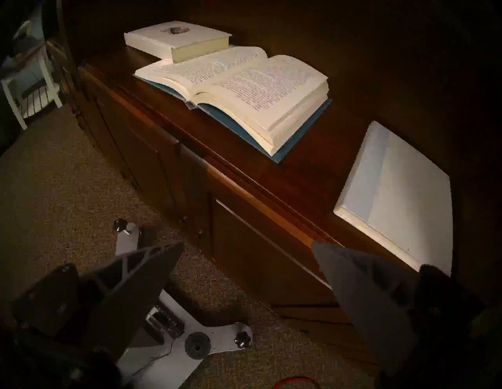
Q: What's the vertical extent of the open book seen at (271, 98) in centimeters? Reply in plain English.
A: I'd say 5.1 cm.
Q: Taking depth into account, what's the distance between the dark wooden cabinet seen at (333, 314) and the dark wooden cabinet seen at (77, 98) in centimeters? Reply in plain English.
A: Best guess: 97.6 cm.
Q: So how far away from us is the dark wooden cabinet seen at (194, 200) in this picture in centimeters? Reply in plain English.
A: Close to 39.3 cm.
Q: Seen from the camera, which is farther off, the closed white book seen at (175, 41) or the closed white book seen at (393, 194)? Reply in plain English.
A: The closed white book seen at (175, 41), it's more distant.
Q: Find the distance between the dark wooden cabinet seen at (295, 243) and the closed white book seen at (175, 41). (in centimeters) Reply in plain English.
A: That's roughly 42.9 cm.
